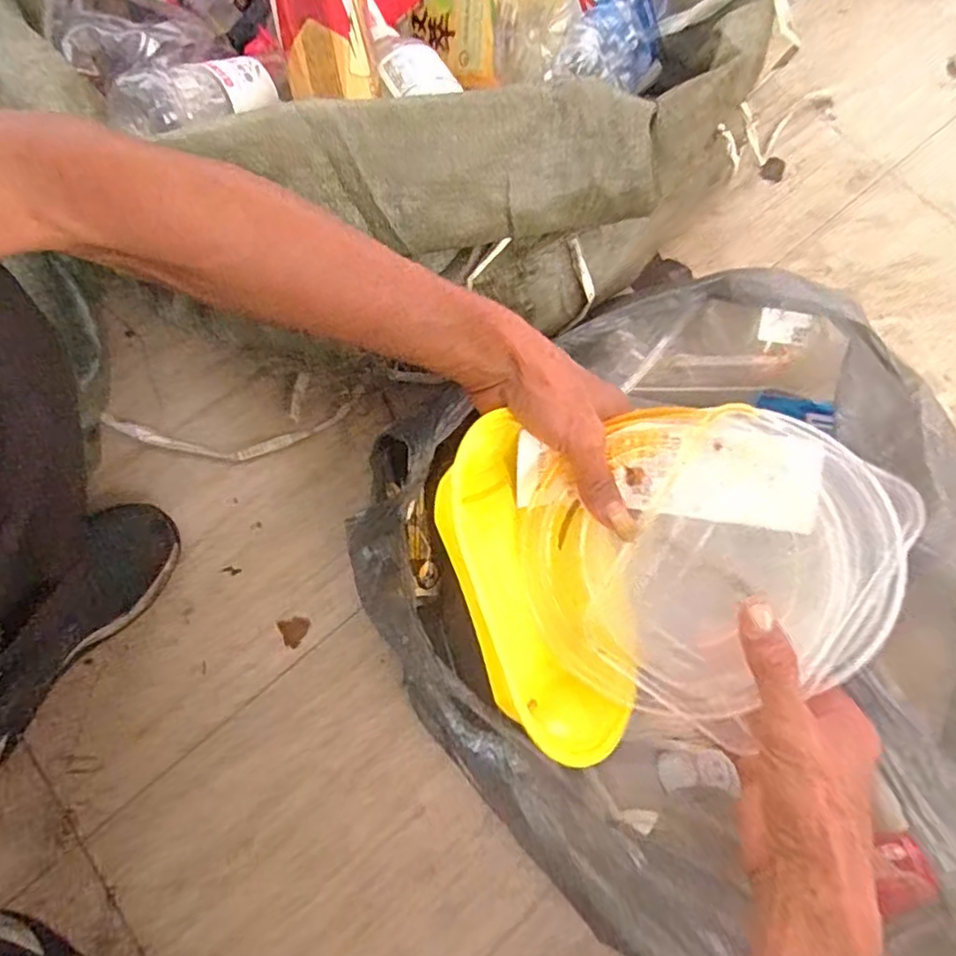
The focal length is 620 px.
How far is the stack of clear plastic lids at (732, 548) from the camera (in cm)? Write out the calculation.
Opposite edges: (523, 528), (924, 528)
Physical size ~ 23.3 cm
Size in the image = 924 - 523 = 401 px
Depth = focal length * physical size / size in the image = 620 * 23.3 / 401 = 36.0 cm
